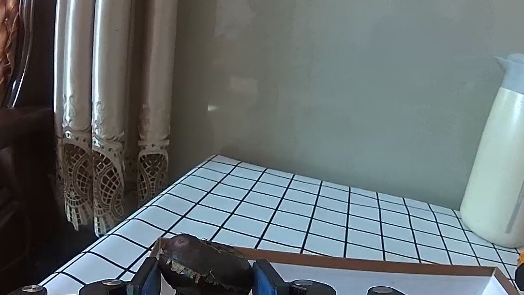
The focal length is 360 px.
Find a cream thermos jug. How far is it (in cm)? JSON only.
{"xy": [517, 145], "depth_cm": 35.5}
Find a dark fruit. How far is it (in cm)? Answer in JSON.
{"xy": [206, 274], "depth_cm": 13.4}
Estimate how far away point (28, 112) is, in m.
0.586
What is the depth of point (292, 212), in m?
0.465
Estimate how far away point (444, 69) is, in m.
0.473
